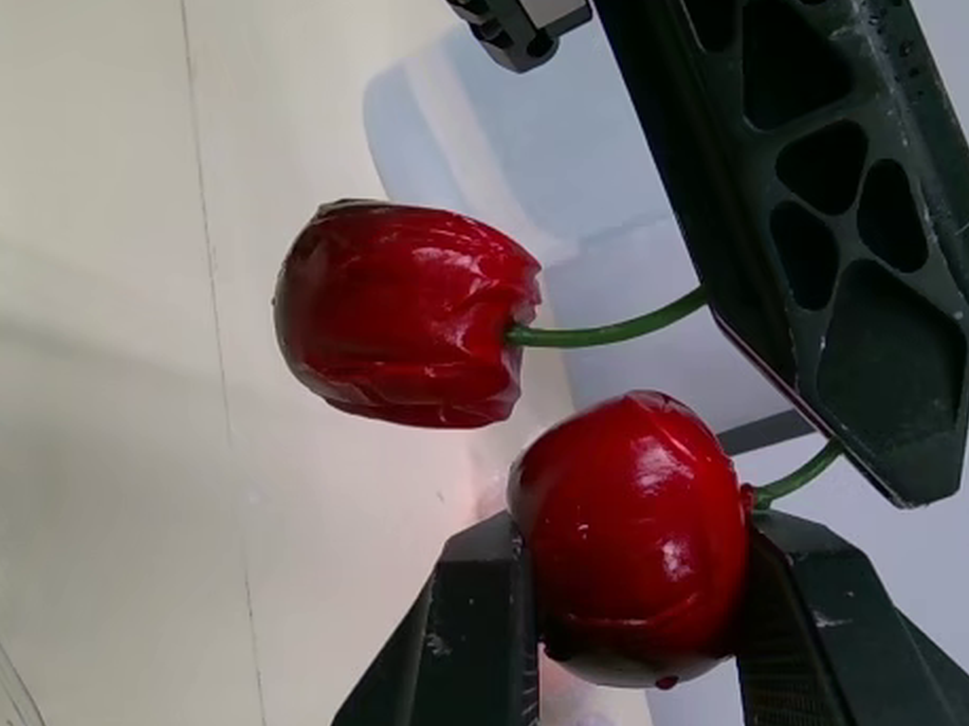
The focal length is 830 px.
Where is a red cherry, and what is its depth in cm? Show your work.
Pixel: (627, 506)
Edge pixels: (602, 405), (673, 681)
Apparent size = sqrt((673 - 602)**2 + (681 - 405)**2) = 285 px
Real size ~ 2.9 cm
Depth = focal length * real size / apparent size = 830 * 2.9 / 285 = 8.4 cm
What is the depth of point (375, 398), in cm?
10.5
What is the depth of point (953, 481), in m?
0.09
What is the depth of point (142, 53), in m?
0.33
